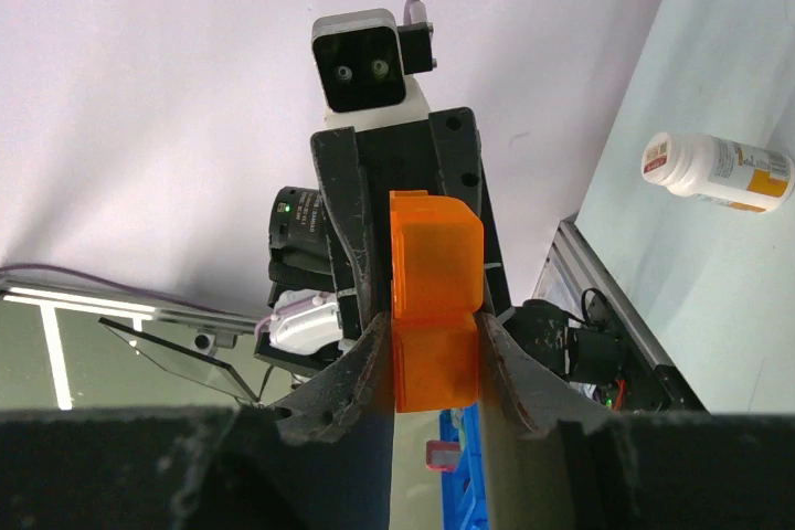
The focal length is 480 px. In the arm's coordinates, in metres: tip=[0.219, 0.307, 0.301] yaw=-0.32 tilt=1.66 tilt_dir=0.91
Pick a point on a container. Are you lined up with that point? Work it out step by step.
Container: pixel (435, 292)
Where the gripper would land if lowered straight down: right of the picture
Offset right in the picture: about 0.024 m (measured parallel to the ground, though from here the point appears left of the landing spot)
Offset up in the picture: about -0.022 m
Picture right, in the arm's axes = (cos(yaw), sin(yaw)) = (cos(-0.32), sin(-0.32)) = (0.949, -0.315)
Picture up, in the arm's axes = (-sin(yaw), cos(yaw)) = (0.315, 0.949)
Move = offset right * picture right + offset up * picture up = 0.024 * (0.949, -0.315) + (-0.022) * (0.315, 0.949) = (0.016, -0.028) m
Goal = tip + move = (0.219, 0.307) + (0.016, -0.028) = (0.235, 0.279) m
Distance to move = sqrt(0.016^2 + (-0.028)^2) = 0.032 m
Lined up (within 0.02 m)? 0.032 >= 0.02, so no
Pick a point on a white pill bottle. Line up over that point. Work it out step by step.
White pill bottle: pixel (720, 170)
Where the gripper would land if lowered straight down: right of the picture
Offset right in the picture: about 0.028 m (measured parallel to the ground, though from here the point appears left of the landing spot)
Offset up in the picture: about 0.221 m
Picture right, in the arm's axes = (cos(yaw), sin(yaw)) = (cos(-0.32), sin(-0.32)) = (0.949, -0.315)
Picture up, in the arm's axes = (-sin(yaw), cos(yaw)) = (0.315, 0.949)
Move = offset right * picture right + offset up * picture up = 0.028 * (0.949, -0.315) + 0.221 * (0.315, 0.949) = (0.096, 0.201) m
Goal = tip + move = (0.219, 0.307) + (0.096, 0.201) = (0.315, 0.508) m
Distance to move = sqrt(0.096^2 + 0.201^2) = 0.223 m
Lined up to begin with (within 0.02 m)? 0.223 >= 0.02, so no
